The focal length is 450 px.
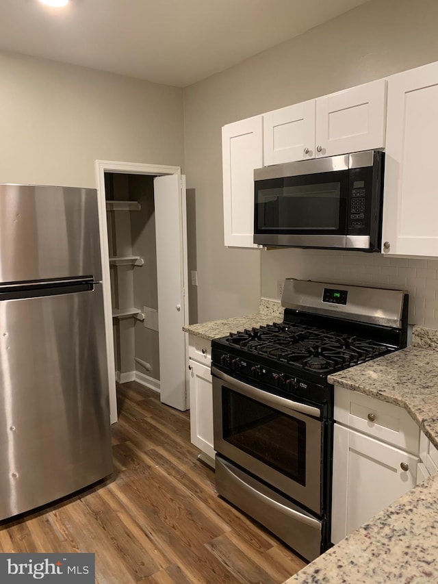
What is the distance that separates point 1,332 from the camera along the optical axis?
2281mm

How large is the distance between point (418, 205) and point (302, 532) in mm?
1560

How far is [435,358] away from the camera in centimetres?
207

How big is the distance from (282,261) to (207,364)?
85cm

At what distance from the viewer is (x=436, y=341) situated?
2.16 m

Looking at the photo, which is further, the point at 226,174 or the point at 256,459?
the point at 226,174

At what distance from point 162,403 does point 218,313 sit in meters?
1.03

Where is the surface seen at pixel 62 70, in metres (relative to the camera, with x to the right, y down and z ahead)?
(-1.09, -1.54, 3.12)

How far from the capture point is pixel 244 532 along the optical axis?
2330 mm

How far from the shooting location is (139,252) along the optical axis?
444cm

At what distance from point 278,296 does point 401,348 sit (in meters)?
0.98

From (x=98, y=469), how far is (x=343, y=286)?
1818 millimetres

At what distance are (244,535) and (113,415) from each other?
1.67m

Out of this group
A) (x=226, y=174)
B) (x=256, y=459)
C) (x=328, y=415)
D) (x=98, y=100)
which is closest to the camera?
(x=328, y=415)

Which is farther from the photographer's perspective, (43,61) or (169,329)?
(169,329)

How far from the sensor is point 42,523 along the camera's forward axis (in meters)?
2.43

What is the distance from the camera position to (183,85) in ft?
12.2

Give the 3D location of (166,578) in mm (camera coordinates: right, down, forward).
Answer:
(-238, 1298, 2035)

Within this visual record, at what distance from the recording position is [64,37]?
2701 mm

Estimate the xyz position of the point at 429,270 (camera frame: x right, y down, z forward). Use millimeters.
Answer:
(1022, -103, 2178)

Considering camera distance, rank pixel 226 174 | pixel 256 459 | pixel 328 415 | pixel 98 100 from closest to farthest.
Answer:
pixel 328 415 < pixel 256 459 < pixel 226 174 < pixel 98 100

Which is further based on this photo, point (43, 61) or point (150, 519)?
point (43, 61)

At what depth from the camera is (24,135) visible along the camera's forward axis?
3010 millimetres
